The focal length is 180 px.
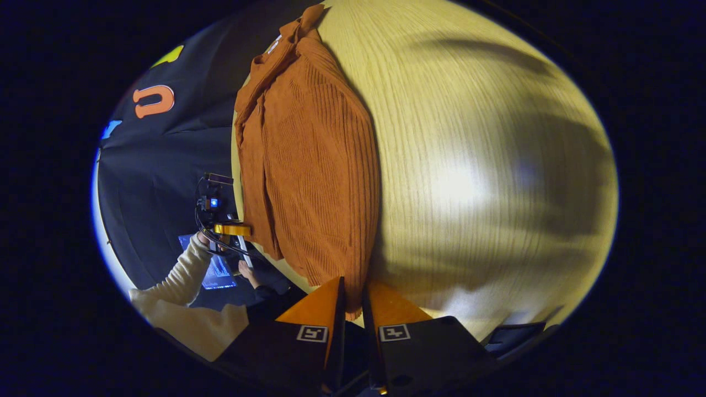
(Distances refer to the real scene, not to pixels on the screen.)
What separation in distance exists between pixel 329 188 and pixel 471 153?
0.105 meters

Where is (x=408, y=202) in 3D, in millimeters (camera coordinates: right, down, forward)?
(32, 0, 101)

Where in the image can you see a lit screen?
[215,272]

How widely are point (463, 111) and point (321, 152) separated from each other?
110mm

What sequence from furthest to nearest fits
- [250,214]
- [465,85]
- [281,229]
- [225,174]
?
1. [225,174]
2. [250,214]
3. [281,229]
4. [465,85]

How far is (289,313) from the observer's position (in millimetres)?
79

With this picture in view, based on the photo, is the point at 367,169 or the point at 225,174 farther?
the point at 225,174

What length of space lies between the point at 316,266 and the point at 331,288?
0.058 meters

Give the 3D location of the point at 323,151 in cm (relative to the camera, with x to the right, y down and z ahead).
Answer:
(-2.5, -4.6, 13.6)

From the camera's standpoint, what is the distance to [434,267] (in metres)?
0.094

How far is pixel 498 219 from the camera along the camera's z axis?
0.214 ft

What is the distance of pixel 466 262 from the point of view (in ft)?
0.260

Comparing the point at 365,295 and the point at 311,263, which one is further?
the point at 311,263

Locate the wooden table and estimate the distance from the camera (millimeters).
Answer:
(469,165), 73 millimeters

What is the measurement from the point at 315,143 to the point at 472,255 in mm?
148

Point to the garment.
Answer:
(314, 165)

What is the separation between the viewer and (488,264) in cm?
7.0

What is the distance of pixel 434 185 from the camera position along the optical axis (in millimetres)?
88

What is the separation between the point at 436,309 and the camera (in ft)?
0.309

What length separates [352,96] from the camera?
0.103 m
